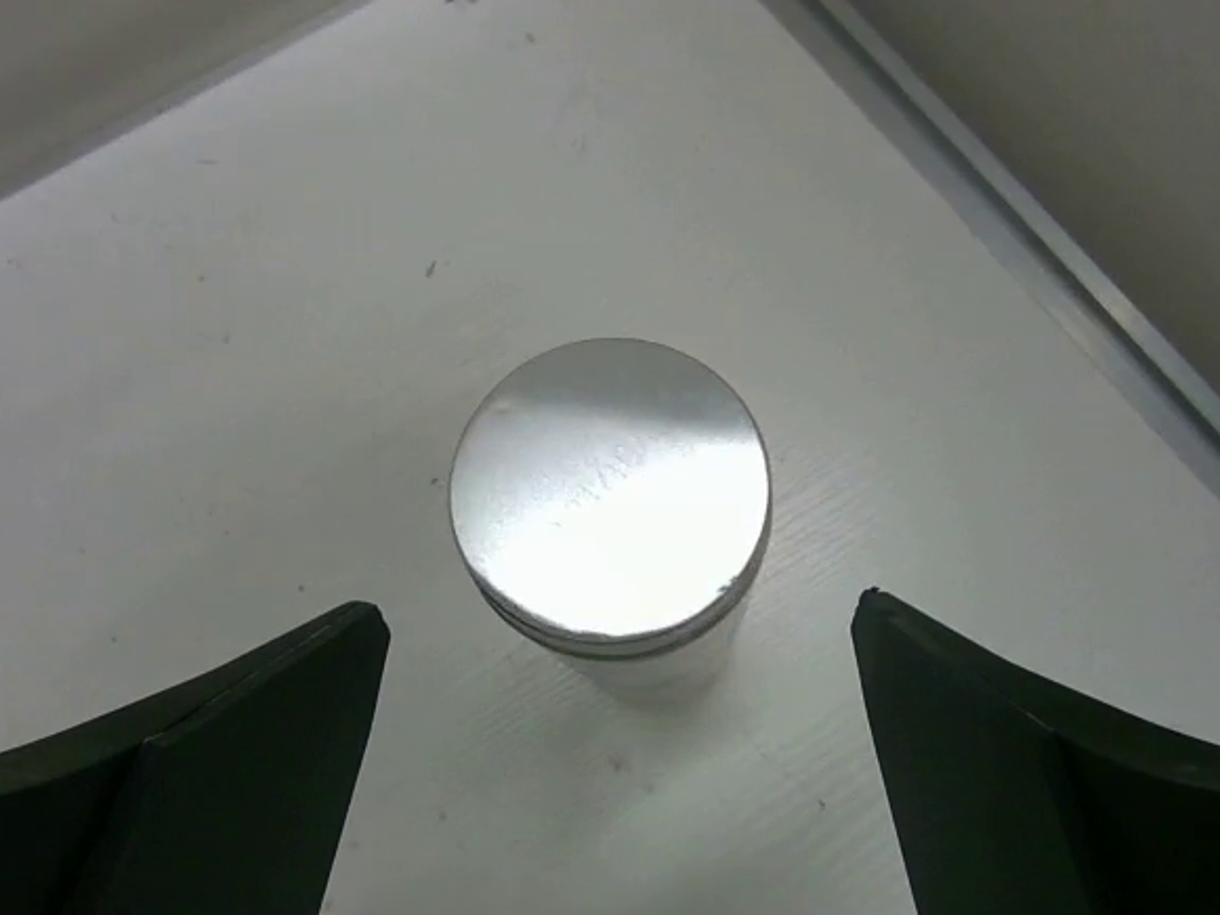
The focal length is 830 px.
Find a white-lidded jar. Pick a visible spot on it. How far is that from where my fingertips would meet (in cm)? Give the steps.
Where the fingertips would meet: at (616, 618), depth ≈ 14.9 cm
White-lidded jar: at (610, 481), depth ≈ 14.7 cm
Ahead = object depth − fingertip depth = 14.7 − 14.9 = -0.2 cm
Right of the fingertips ≈ -0.1 cm
Down from the fingertips ≈ -2.4 cm
Straight-line distance = √(ahead² + right² + down²) = √((-0.2)² + (-0.1)² + (-2.4)²) = 2.4 cm
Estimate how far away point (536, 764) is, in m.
0.277
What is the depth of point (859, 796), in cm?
27.0
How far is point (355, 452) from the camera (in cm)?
31.2
